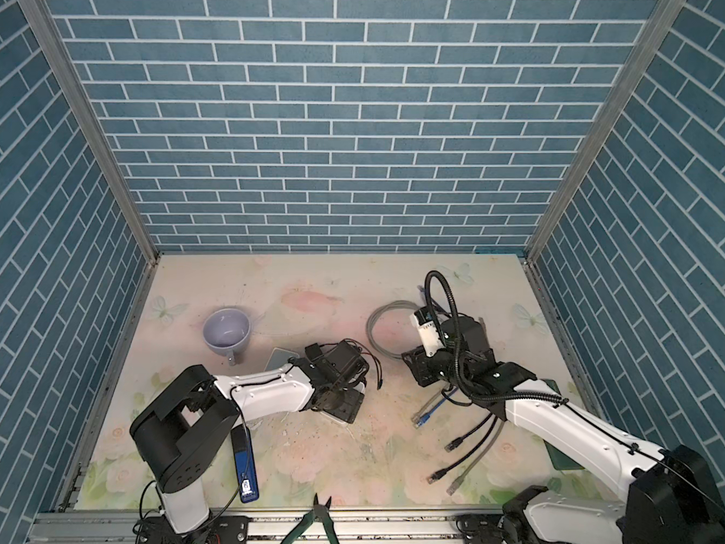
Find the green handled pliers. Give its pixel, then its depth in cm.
(319, 510), 78.0 cm
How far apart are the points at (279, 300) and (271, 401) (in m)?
0.570
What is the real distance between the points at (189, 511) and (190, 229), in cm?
82.0
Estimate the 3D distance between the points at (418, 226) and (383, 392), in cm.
52.5
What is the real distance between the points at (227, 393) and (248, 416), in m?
0.065
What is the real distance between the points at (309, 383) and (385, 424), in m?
0.345
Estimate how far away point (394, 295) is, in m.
1.142
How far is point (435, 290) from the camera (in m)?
1.154
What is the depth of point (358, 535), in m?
0.769
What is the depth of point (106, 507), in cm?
79.5
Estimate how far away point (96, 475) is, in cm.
83.0
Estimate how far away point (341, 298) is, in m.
1.137
